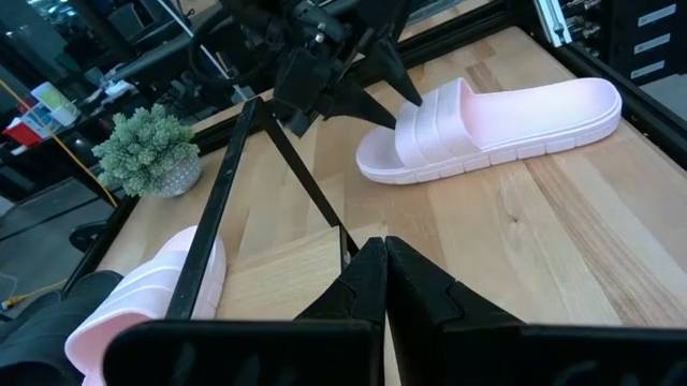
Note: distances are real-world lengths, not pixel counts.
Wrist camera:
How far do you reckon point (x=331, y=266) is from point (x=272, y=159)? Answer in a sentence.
From point (x=331, y=266) to point (x=272, y=159) it is 308 millimetres.
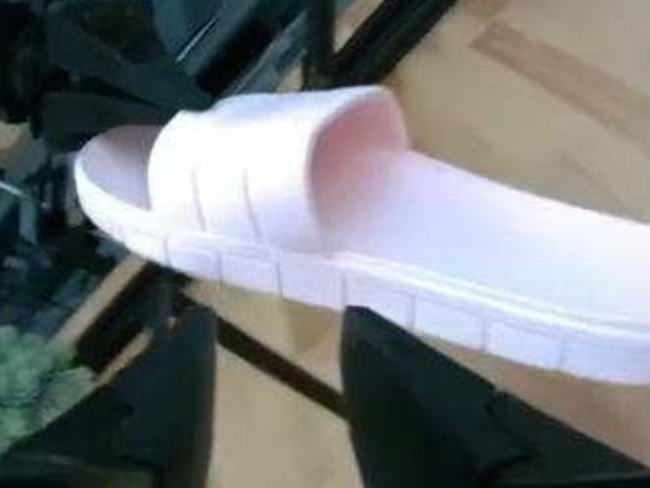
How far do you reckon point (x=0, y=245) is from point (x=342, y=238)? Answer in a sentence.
From point (x=0, y=245) to point (x=342, y=238) it is 896 millimetres.
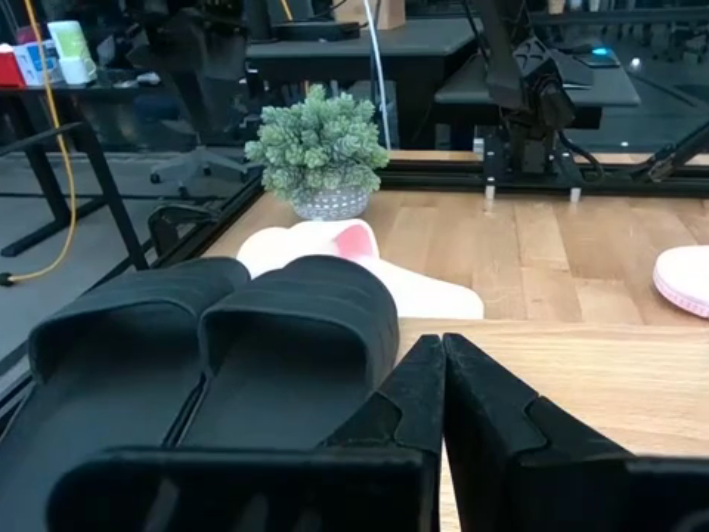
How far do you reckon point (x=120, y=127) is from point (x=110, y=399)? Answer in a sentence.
From point (x=120, y=127) to point (x=110, y=399) it is 3728 millimetres.
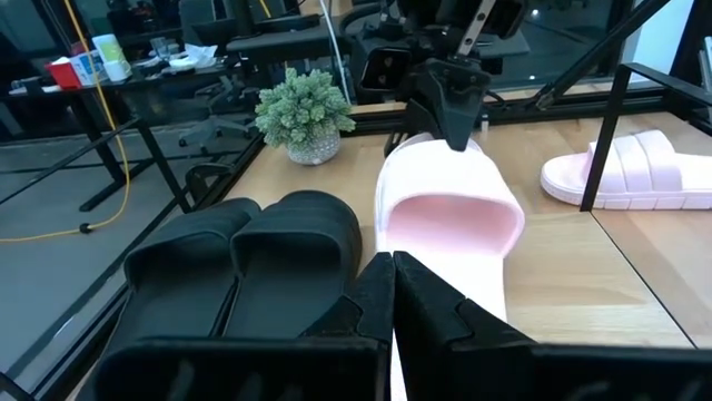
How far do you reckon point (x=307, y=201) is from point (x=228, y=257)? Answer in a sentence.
From point (x=307, y=201) to point (x=228, y=257) it is 85 millimetres.
